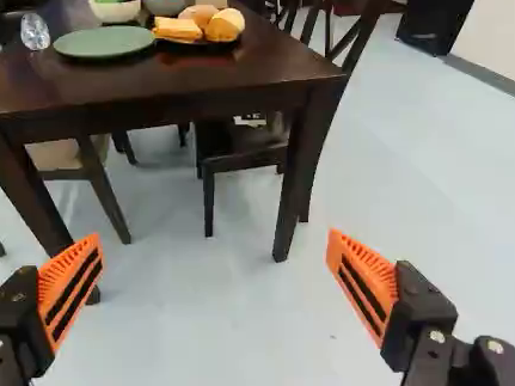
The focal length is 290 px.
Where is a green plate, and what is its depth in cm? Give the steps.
Pixel: (103, 42)
Edge pixels: (54, 45), (154, 39)
Apparent size = √((154 − 54)² + (45 − 39)²) = 100 px
Real size ≈ 24.9 cm
Depth = focal length × real size ÷ apparent size = 290 × 24.9 ÷ 100 = 72.2 cm
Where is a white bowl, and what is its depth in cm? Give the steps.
Pixel: (116, 12)
Edge pixels: (91, 10), (138, 11)
Apparent size = √((138 − 91)² + (11 − 10)²) = 47 px
Real size ≈ 14.5 cm
Depth = focal length × real size ÷ apparent size = 290 × 14.5 ÷ 47 = 89.5 cm
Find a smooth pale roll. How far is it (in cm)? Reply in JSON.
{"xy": [227, 24], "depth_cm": 72.7}
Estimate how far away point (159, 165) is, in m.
1.482
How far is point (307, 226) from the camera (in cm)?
119.7
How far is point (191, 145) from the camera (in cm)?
162.8
